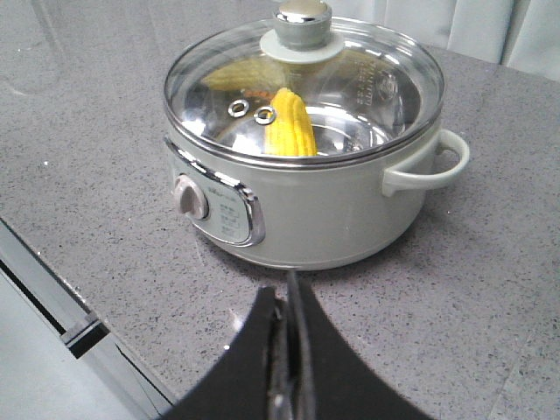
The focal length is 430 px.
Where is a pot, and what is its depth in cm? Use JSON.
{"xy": [321, 209], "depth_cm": 31.7}
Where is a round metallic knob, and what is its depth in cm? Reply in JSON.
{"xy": [191, 201], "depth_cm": 34.6}
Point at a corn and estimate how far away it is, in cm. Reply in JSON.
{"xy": [289, 137], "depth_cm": 36.8}
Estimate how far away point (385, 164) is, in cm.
30.4
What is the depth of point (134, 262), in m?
0.410
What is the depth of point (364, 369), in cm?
7.4
